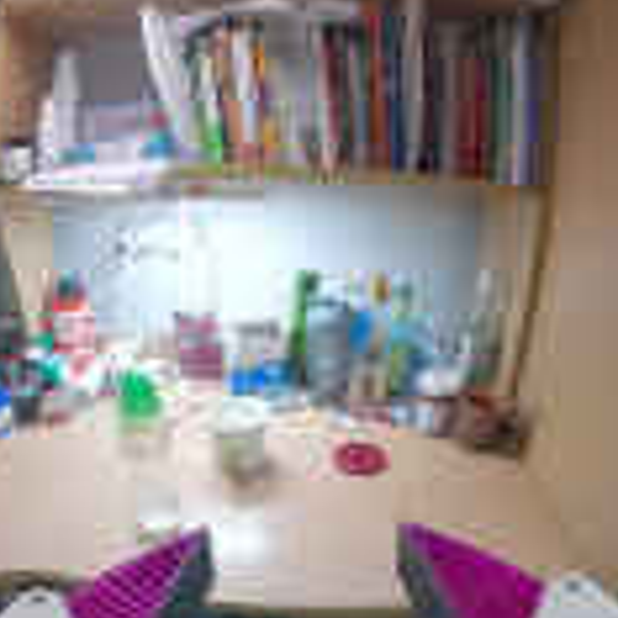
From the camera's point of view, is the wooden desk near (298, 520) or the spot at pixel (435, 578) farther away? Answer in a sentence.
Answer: My answer is the wooden desk near (298, 520).
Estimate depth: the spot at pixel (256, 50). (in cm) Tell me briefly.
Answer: About 66.6 centimeters.
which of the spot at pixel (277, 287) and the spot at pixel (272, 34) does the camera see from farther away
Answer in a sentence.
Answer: The spot at pixel (277, 287), it's more distant.
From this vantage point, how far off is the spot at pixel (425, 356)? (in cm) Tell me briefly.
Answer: Looks like 94.2 centimeters.
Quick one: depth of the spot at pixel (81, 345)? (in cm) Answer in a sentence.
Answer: I'd estimate 94.4 centimeters.
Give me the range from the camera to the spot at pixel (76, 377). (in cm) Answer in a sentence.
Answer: The camera is 91.0 centimeters from the spot at pixel (76, 377).
